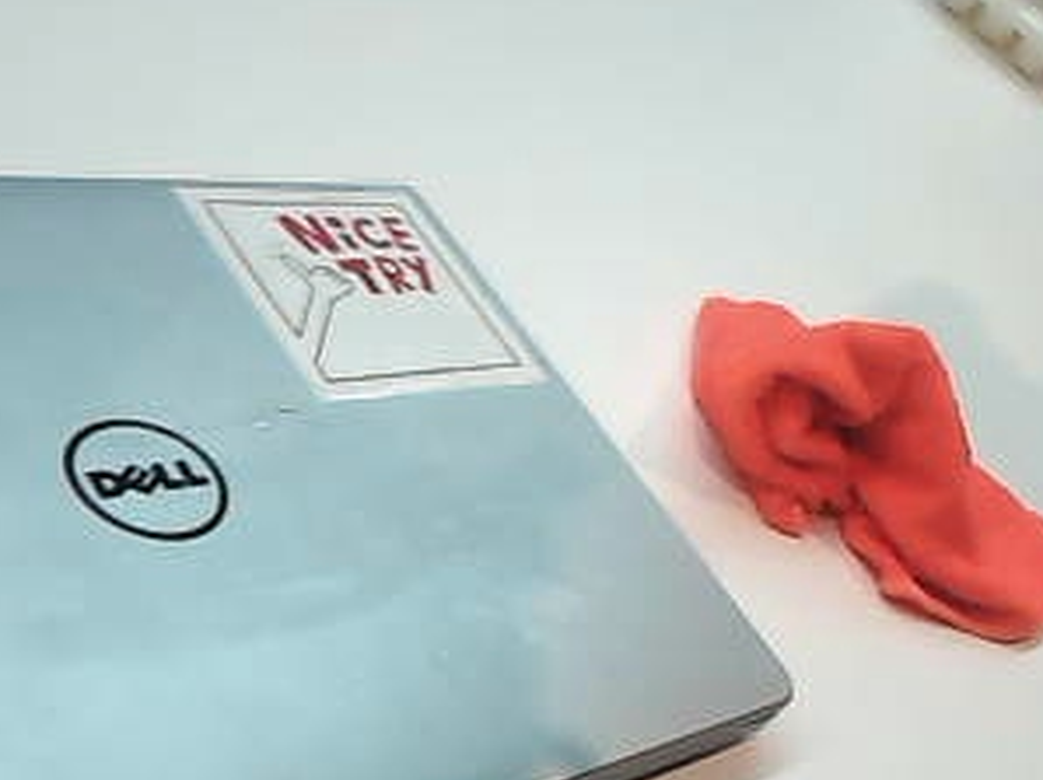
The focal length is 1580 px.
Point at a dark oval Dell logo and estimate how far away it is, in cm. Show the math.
Pixel: (152, 480)
Opposite edges: (64, 479), (225, 479)
Span in pixels = 225 − 64 = 161 px
Physical span ≈ 4.0 cm
Depth = focal length × physical span / span in pixels = 1580 × 4.0 / 161 = 39.3 cm
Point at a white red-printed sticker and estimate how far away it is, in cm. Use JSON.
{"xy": [362, 288], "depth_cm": 50.1}
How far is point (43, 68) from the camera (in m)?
0.52
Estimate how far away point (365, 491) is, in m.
0.44
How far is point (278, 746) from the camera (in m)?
0.36
